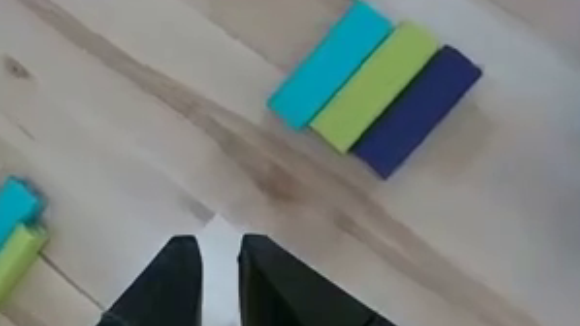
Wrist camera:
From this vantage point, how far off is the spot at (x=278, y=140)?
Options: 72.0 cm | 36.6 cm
36.6 cm
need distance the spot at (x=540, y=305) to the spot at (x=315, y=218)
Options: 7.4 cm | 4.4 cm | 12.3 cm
12.3 cm
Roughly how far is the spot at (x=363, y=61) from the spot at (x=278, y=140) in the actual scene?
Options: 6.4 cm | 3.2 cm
6.4 cm
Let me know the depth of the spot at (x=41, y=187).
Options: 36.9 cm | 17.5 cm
36.9 cm
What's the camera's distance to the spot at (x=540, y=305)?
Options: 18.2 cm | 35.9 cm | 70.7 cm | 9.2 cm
35.9 cm
